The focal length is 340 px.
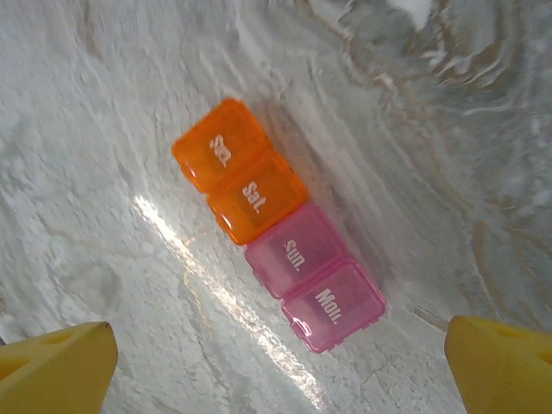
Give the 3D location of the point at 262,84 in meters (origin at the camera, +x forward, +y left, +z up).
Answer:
(0.168, 0.007, 0.061)

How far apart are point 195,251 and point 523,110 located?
0.168 m

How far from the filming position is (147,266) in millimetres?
183

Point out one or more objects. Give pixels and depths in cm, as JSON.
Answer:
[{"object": "containers", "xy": [276, 220], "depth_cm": 14.7}]

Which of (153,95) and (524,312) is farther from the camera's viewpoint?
(153,95)

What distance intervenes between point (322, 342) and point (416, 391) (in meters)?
0.057

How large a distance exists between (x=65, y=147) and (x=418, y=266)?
199 mm

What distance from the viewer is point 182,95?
0.176 meters

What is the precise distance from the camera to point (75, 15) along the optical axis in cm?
18.6

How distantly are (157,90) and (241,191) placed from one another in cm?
7.9

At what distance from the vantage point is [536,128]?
14.6 cm

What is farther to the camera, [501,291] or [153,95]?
[153,95]

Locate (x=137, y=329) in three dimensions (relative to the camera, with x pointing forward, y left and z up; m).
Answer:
(0.185, 0.077, -0.068)

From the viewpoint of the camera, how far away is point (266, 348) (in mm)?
172

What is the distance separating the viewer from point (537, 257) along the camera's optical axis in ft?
0.485

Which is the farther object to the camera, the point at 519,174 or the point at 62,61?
the point at 62,61

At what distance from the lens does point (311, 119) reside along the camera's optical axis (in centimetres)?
16.4

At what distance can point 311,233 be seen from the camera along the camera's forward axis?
0.474ft
